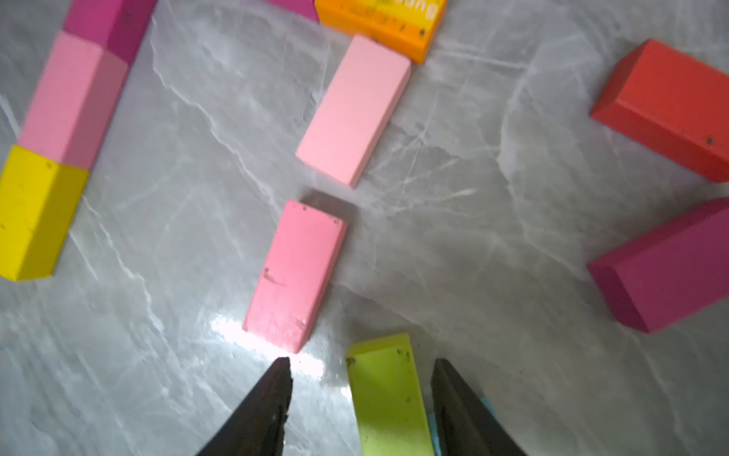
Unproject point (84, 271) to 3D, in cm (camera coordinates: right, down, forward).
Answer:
(-15.4, 2.3, 14.2)

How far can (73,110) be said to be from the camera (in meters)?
0.130

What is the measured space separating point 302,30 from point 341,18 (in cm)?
2.6

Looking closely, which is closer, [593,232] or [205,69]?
[593,232]

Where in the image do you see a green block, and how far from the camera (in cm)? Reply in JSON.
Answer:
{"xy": [388, 394], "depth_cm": 11.0}

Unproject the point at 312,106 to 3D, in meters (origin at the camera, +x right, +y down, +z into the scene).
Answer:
(-0.026, -0.059, 0.134)

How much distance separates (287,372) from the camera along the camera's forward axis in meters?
0.092

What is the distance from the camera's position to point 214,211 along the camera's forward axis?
0.137m

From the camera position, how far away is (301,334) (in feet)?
0.375

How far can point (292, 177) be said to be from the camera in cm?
13.3

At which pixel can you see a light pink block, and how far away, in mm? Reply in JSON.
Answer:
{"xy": [353, 108], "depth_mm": 117}

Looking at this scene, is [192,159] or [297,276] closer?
[297,276]

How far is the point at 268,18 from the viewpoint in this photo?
0.456 feet

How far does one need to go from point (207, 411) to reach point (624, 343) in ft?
0.664

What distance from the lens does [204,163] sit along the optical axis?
13.8cm

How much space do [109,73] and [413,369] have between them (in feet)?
0.680

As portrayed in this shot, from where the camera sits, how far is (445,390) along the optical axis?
0.271 feet

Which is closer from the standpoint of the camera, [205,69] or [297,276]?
[297,276]

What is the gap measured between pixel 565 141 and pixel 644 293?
68mm
